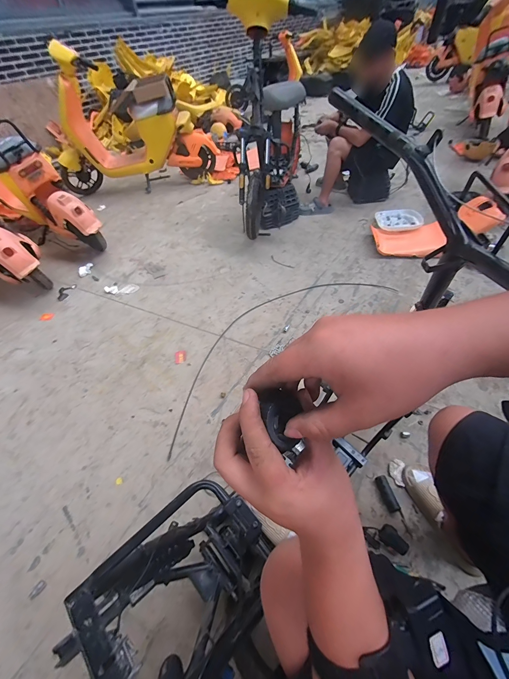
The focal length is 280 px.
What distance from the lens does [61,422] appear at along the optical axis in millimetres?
1137

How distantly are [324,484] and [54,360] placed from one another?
153.7 centimetres

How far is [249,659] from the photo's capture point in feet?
2.03

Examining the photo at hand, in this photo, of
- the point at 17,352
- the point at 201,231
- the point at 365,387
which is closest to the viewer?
the point at 365,387

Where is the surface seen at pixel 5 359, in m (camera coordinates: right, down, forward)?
(-1.230, 0.100, 1.371)

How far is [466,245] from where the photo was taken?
356mm

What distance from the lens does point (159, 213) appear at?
7.442 feet

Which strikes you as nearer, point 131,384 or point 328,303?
point 131,384

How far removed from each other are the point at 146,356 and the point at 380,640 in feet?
4.20

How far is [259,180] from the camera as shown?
5.194 feet

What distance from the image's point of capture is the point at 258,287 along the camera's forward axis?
1.60 m

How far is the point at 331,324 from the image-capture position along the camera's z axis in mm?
197

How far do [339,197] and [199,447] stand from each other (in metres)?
2.13

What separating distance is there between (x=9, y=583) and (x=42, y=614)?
144 millimetres

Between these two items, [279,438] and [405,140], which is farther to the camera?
[405,140]

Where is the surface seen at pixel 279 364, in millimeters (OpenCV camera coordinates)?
(19, 19, 207)

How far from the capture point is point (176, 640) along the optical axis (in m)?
0.70

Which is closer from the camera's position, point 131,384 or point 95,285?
point 131,384

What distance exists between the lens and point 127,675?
38.4cm

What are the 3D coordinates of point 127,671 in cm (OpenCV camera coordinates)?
(-17.8, 46.4, 38.9)

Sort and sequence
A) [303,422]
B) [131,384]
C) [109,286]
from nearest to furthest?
[303,422]
[131,384]
[109,286]

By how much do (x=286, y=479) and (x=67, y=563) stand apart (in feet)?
3.35

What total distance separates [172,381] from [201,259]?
94.0cm
